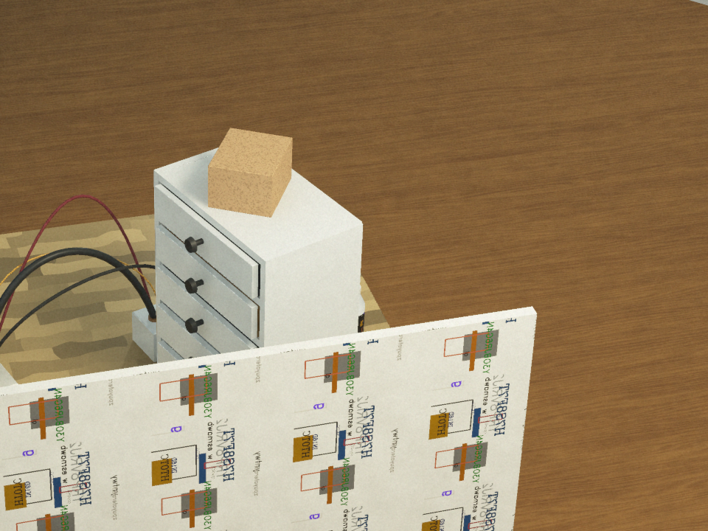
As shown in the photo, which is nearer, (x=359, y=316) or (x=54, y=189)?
(x=359, y=316)

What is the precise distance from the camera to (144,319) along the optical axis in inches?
150.96

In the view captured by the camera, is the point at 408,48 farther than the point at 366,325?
Yes

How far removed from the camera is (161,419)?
3103mm

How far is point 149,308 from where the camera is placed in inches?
150.11

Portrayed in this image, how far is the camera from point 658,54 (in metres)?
6.544

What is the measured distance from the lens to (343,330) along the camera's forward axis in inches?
140.18

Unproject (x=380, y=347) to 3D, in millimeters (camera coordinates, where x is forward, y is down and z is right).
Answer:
(3153, 125, 40)

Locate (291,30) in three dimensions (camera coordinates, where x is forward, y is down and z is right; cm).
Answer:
(657.6, -74.6, -19.8)

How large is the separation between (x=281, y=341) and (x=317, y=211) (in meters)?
0.227

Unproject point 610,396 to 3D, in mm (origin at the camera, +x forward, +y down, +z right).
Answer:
(5080, 321, 628)

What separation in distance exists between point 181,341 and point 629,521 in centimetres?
145.7

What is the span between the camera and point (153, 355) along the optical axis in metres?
3.828

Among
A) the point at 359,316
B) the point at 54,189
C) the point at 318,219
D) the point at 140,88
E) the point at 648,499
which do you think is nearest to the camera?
the point at 318,219

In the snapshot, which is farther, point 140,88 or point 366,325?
point 140,88

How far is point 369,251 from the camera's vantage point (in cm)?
556.0

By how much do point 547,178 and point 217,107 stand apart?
3.337ft

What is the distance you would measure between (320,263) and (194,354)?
13.58 inches

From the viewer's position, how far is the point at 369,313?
157.28 inches

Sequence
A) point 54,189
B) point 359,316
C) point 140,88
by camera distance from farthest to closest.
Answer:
point 140,88 → point 54,189 → point 359,316

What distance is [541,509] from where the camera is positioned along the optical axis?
4722mm

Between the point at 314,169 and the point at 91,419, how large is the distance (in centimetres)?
288.6

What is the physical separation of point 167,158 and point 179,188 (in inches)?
94.51
